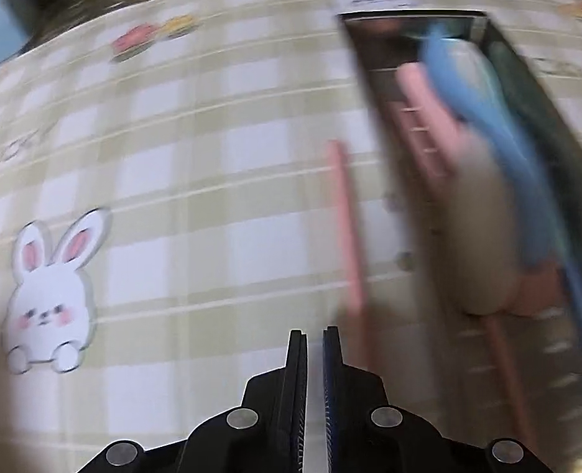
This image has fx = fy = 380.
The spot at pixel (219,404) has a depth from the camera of 144 mm.
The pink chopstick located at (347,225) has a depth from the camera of 175 mm.
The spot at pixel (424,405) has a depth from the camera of 134 mm.
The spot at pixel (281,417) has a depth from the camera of 77 mm.
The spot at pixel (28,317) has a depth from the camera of 174 mm.
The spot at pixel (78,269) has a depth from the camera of 183 mm.
